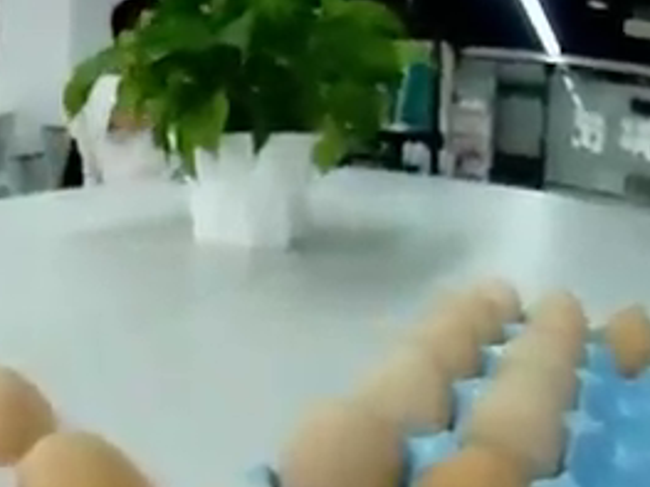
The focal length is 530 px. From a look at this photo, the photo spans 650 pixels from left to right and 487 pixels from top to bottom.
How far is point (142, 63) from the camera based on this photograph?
1.598ft

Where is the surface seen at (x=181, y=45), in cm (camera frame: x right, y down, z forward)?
(-12.3, -18.3, 44.3)

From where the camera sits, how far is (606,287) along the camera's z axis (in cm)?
53.4

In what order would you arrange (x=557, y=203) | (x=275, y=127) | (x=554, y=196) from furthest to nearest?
(x=554, y=196) > (x=557, y=203) > (x=275, y=127)

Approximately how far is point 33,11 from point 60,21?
36.1 centimetres

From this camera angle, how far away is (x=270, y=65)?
0.462m

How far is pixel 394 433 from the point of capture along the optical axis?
162 mm

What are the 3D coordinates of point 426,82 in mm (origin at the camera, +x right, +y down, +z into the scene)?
(355, -532, 1687)

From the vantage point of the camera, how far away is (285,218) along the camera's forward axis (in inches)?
23.10

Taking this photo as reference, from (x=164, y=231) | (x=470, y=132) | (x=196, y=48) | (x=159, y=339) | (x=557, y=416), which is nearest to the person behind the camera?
(x=557, y=416)

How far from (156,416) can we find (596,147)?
6.076 metres

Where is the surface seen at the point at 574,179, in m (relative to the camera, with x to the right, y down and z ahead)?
(2.855, -0.740, 5.438)

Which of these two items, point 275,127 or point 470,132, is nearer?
point 275,127

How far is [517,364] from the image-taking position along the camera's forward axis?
206mm

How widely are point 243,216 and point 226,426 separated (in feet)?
1.170

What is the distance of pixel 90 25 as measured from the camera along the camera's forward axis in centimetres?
283.2

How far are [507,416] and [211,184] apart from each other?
455 millimetres

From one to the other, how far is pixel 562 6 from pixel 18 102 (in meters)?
5.417

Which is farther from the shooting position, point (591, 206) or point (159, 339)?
point (591, 206)

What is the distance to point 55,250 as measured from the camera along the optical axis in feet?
1.694

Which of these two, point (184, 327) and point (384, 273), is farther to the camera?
point (384, 273)

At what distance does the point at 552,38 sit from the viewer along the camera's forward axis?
5.226m

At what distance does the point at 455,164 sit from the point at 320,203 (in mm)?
5425
